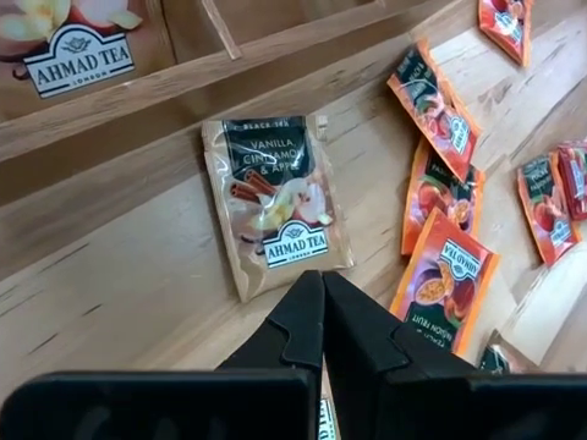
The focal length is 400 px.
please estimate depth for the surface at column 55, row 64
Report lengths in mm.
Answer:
121 millimetres
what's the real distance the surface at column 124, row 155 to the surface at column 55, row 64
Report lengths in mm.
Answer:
39 millimetres
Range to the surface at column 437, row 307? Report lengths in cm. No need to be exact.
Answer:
22 centimetres
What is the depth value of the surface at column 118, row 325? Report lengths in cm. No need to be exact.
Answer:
14 centimetres
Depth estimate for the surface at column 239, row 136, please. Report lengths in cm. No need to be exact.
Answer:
17 centimetres
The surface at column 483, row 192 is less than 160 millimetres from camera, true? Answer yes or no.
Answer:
no
